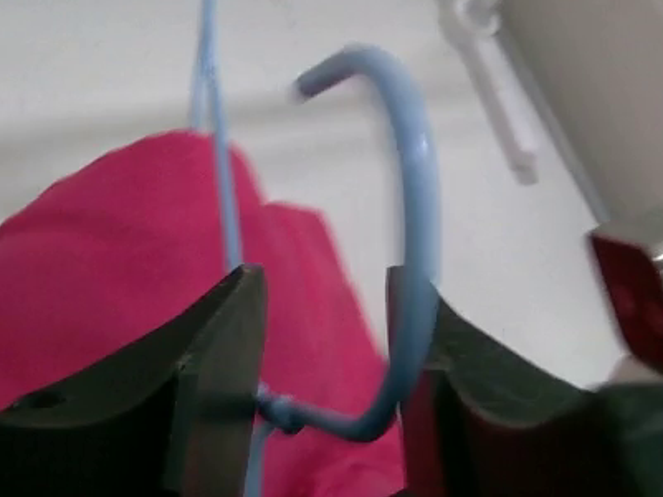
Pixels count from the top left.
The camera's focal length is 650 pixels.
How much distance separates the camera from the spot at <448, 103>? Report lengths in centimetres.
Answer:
63.3cm from the camera.
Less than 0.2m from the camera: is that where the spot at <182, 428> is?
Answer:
Yes.
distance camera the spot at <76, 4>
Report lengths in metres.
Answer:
Roughly 0.490m from the viewpoint.
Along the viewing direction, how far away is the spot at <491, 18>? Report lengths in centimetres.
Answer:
I'd estimate 66.3cm.
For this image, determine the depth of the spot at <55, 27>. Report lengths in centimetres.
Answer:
47.4cm from the camera.
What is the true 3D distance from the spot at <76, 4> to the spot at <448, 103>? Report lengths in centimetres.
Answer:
Around 34.7cm, point to point.
